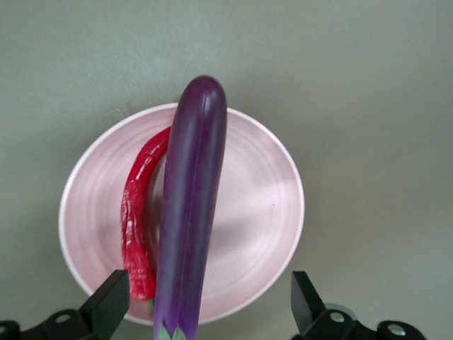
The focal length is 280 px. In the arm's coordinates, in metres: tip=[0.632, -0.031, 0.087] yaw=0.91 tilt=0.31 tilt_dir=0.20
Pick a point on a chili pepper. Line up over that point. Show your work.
Chili pepper: pixel (139, 227)
Where the gripper would land: (204, 250)
Error right in the image ≈ -0.045 m
Error up in the image ≈ 0.004 m
Image right, in the arm's axes = (cos(yaw), sin(yaw)) = (cos(0.91), sin(0.91)) = (0.614, 0.790)
Image up, in the arm's axes = (-sin(yaw), cos(yaw)) = (-0.790, 0.614)
Move = error right × image right + error up × image up = -0.045 × (0.614, 0.790) + 0.004 × (-0.790, 0.614) = (-0.031, -0.033) m
Goal = tip + move = (0.632, -0.031) + (-0.031, -0.033) = (0.601, -0.064) m
Distance to move = √((-0.031)² + (-0.033)²) = 0.045 m
Lined up to begin with (within 0.02 m)? 0.045 ≥ 0.02, so no
